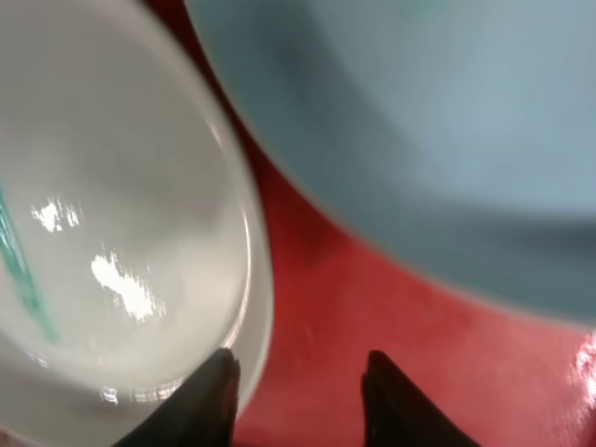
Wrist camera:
Q: From the camera's point of view, which is nearer: point column 186, row 67 or point column 348, row 375?
A: point column 186, row 67
Q: Give me the range from the camera to point column 438, row 273. Measure in m. Leave out the unit.
A: 0.090
Q: Where in the image can you see a pale blue plate?
A: column 463, row 112
